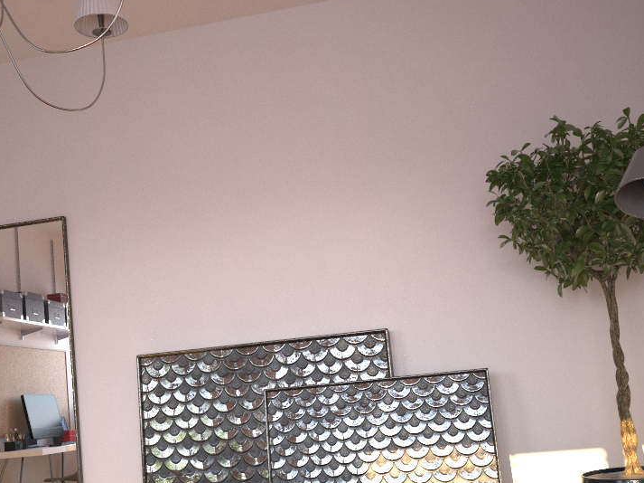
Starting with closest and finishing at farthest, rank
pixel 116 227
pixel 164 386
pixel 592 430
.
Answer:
1. pixel 592 430
2. pixel 164 386
3. pixel 116 227

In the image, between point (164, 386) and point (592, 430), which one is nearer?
point (592, 430)

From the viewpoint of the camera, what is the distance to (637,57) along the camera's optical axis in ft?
12.6

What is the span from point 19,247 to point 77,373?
748 millimetres

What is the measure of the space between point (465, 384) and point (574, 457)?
60 centimetres

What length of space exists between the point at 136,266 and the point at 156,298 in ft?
0.65

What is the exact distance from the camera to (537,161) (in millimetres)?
3478

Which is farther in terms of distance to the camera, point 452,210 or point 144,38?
point 144,38

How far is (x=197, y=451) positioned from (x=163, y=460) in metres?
0.18

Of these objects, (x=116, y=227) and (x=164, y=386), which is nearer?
(x=164, y=386)

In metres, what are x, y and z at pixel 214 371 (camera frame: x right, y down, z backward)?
(-0.52, 0.63, -3.82)

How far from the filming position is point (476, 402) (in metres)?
3.52

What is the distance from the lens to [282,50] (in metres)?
4.13

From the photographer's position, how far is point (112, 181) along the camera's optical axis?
4.17m

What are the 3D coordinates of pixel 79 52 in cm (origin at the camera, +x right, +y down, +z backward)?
(-130, -100, -432)

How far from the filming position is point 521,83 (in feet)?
12.8

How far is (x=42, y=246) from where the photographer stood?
416 cm

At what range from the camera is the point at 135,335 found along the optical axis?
4010mm

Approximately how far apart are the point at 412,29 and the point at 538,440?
6.71 feet

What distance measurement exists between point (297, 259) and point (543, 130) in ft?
4.26

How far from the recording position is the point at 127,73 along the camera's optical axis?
4252 millimetres

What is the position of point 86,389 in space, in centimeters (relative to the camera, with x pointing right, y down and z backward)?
(-121, 76, -400)

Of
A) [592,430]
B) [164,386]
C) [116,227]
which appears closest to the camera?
[592,430]
